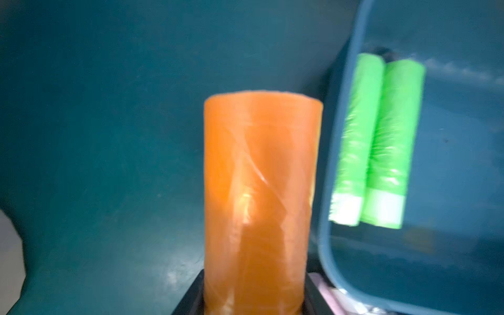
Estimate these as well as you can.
What's the left-right separation from the fingertips to the labelled green roll at pixel [349, 188]? A rough figure will do. Don't use digits.
right: nine centimetres
Find the offset of the orange roll at pixel [261, 126] from the fingertip point, expressed in the gripper frame. A rough figure will do. Don't use digits.
right: zero centimetres, up: seven centimetres and back: one centimetre
fingertips to the labelled green roll at pixel [349, 188], forward component along the approach axis only? A rough figure will do. Don't use digits.
seven centimetres
